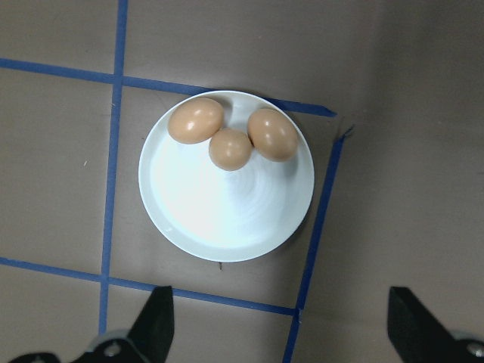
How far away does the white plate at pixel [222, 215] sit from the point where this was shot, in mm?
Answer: roughly 384 mm
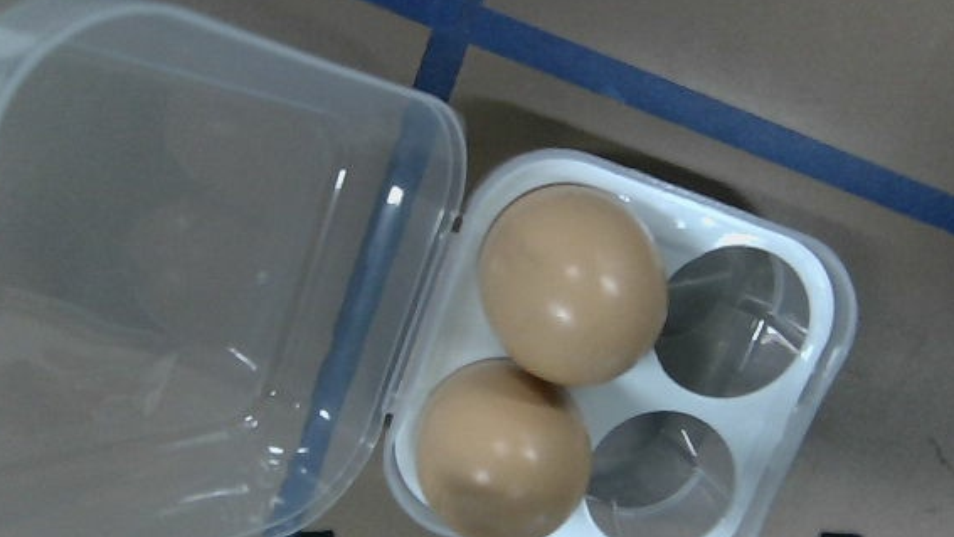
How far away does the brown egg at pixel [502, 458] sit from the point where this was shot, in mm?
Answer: roughly 168 mm
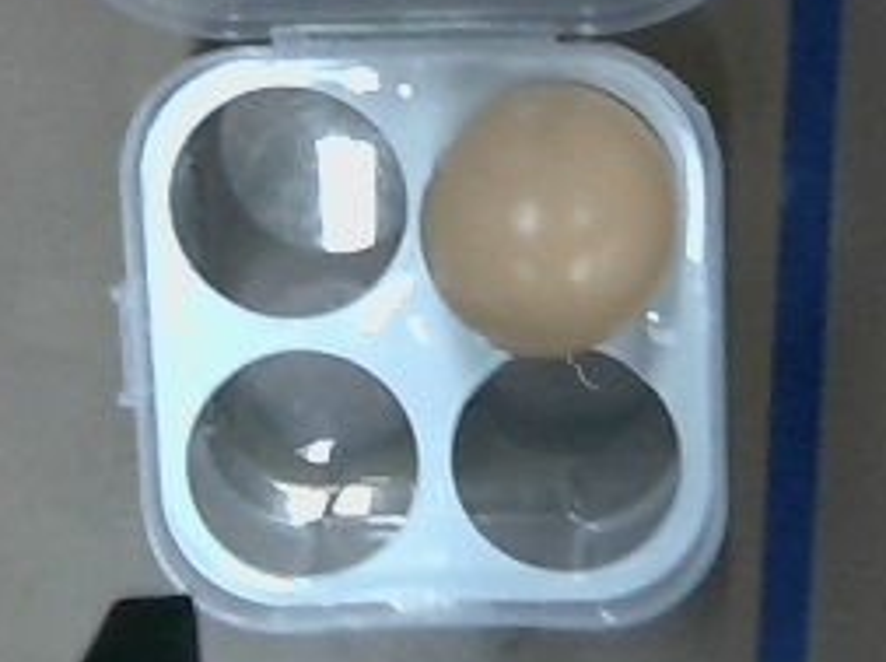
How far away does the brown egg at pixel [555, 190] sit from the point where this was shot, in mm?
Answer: roughly 251 mm
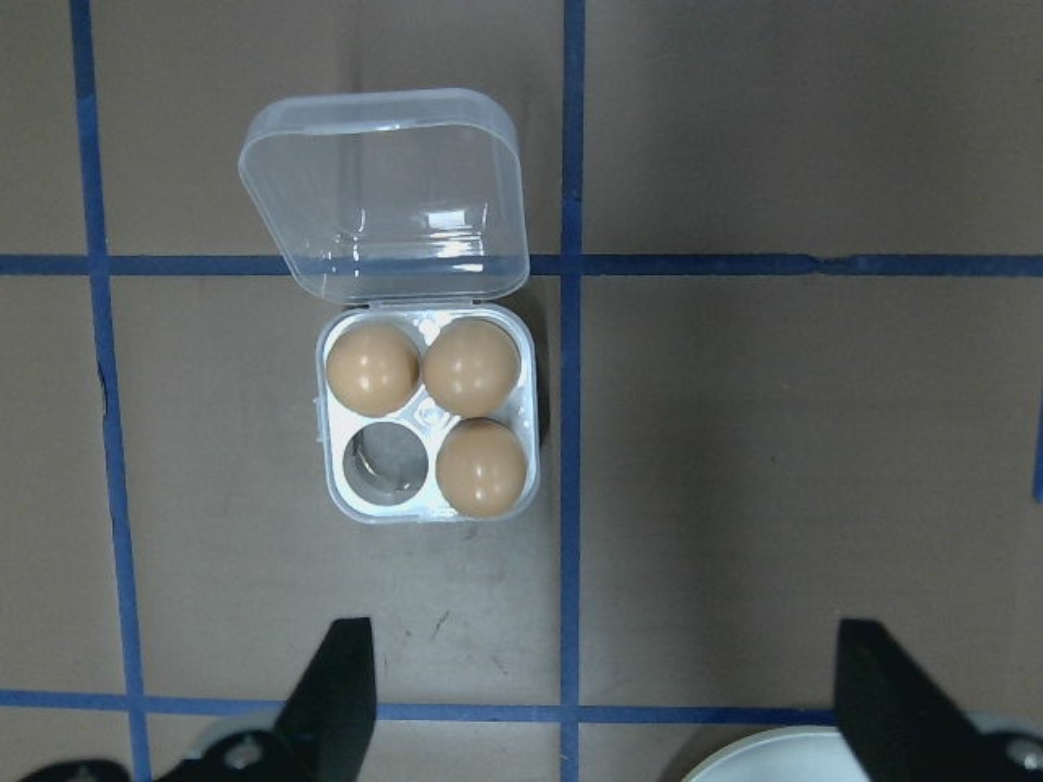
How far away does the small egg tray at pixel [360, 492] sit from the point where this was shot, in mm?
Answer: roughly 361 mm
